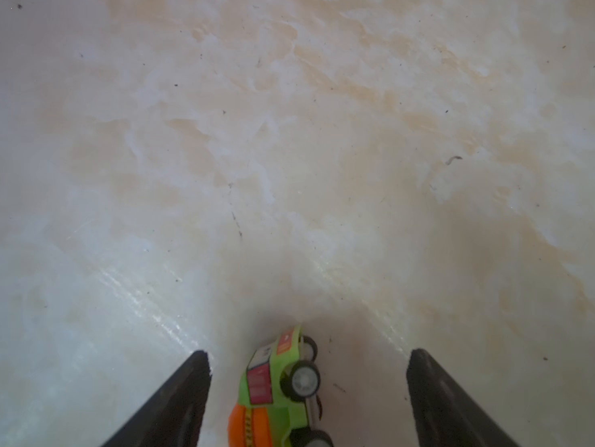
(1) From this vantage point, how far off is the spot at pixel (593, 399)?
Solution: roughly 12.7 cm
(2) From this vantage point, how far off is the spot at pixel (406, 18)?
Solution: roughly 14.0 cm
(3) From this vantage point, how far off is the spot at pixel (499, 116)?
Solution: roughly 13.7 cm
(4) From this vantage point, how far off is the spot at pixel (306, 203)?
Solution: roughly 13.1 cm
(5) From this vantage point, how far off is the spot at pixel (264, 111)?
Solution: roughly 13.5 cm
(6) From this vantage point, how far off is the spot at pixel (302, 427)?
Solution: roughly 9.8 cm
